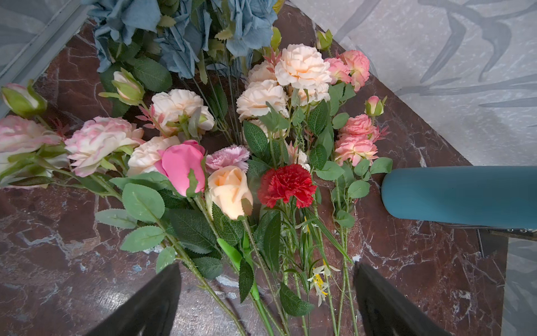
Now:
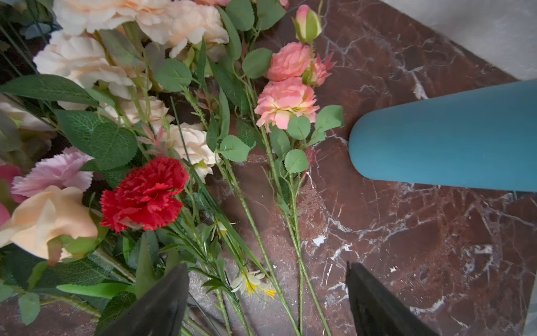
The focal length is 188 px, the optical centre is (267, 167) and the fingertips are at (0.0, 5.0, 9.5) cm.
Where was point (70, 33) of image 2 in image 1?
[280, 83]
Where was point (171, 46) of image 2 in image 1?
[302, 100]
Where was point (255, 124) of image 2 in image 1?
[333, 158]
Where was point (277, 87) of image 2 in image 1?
[356, 138]
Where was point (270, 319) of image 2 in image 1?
[315, 321]
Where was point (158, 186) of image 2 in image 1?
[309, 181]
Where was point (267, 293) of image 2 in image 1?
[323, 293]
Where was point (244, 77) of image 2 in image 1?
[332, 127]
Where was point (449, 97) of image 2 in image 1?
[452, 168]
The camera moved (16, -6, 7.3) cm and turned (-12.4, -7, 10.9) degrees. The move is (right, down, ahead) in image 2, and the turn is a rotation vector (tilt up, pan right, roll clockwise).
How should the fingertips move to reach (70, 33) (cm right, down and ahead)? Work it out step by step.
In image 1: (280, 83)
Lens distortion: small
Corrected for the turn = (280, 83) rotated by (12.4, 7, -10.9) degrees = (284, 23)
Parallax in x = 284 - 70 = 214 px
Pixels from centre = 284 - 267 = 17 px
Depth = (focal length × move right - pixels from centre × move ahead) / parallax = (188 × 16 - 17 × 7.3) / 214 = (3008 - 124.1) / 214 = 2883.9 / 214 = 13.5 cm
Right of the camera ≈ -14.2 cm
Down from the camera ≈ -9.0 cm
Offset = (right, down, depth) - fingertips = (-14.2, -9.0, 13.5) - (0.0, 5.0, 9.5) = (-14.2, -14.0, 4.0) cm
Between the fingers? no
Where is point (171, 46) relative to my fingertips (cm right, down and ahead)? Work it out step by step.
In image 1: (302, 100)
Lens distortion: small
Corrected for the turn = (302, 100) rotated by (12.4, 7, -10.9) degrees = (312, 38)
Parallax in x = 312 - 171 = 141 px
Pixels from centre = 312 - 267 = 45 px
Depth = (focal length × move right - pixels from centre × move ahead) / parallax = (188 × 16 - 45 × 7.3) / 141 = (3008 - 328.5) / 141 = 2679.5 / 141 = 19.0 cm
Right of the camera ≈ -9.7 cm
Down from the camera ≈ -11.4 cm
Offset = (right, down, depth) - fingertips = (-9.7, -11.4, 19.0) - (0.0, 5.0, 9.5) = (-9.7, -16.4, 9.5) cm
Between the fingers? no
